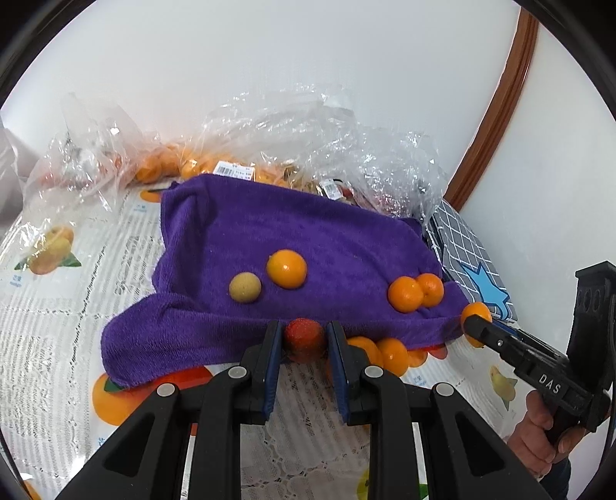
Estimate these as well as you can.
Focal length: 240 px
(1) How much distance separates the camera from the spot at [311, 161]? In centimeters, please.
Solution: 36.8cm
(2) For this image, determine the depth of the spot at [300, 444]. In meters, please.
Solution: 0.116m
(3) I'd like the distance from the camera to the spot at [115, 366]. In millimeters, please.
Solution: 97mm
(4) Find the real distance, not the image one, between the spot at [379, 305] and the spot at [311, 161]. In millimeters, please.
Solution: 261mm
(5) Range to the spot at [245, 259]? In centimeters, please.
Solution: 21.7cm
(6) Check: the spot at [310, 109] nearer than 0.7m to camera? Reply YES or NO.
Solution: YES
